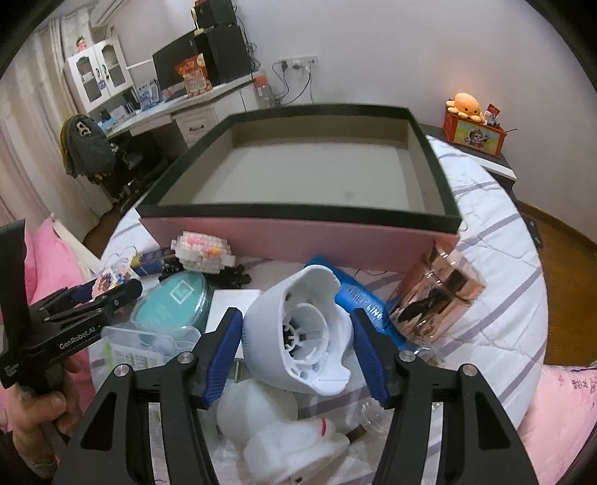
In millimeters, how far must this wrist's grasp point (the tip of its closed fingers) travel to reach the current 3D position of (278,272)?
63

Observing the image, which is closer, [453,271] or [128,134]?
[453,271]

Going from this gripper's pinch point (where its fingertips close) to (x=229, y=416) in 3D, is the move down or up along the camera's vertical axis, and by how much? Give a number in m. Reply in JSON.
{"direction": "down", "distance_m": 0.047}

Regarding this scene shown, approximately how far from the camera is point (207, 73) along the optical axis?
2.684 feet

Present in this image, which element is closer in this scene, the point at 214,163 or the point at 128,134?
the point at 214,163

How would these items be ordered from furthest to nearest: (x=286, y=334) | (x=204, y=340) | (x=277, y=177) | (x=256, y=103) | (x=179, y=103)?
(x=256, y=103), (x=179, y=103), (x=277, y=177), (x=286, y=334), (x=204, y=340)

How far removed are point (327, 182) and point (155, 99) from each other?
218.5cm

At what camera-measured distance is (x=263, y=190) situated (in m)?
0.251

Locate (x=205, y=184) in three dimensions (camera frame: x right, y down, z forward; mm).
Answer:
(-120, -96, 285)

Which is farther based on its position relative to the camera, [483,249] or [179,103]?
[179,103]

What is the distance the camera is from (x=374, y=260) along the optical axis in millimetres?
163

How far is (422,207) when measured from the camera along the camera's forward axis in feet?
0.643

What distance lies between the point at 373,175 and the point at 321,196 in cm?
7.1

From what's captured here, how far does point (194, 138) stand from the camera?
1.076 meters

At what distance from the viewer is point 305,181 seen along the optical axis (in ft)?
0.812

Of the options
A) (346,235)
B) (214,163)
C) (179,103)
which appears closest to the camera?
(346,235)

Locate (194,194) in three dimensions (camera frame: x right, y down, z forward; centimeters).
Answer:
(-12.9, -7.9, 27.1)

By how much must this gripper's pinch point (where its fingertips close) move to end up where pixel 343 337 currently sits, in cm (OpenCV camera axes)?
(2.4, 0.5, -2.0)

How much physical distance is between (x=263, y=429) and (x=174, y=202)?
0.812 feet

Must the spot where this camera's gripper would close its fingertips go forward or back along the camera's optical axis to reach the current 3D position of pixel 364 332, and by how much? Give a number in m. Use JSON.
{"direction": "back", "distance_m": 0.038}

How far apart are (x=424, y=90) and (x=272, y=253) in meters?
1.332

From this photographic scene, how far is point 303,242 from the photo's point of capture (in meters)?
0.168

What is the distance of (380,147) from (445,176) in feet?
0.536

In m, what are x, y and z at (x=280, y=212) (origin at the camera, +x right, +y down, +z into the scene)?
(-0.009, -0.029, 0.151)

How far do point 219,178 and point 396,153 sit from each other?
0.241 meters

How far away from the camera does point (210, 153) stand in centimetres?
29.1

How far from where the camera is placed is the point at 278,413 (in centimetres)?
9.2
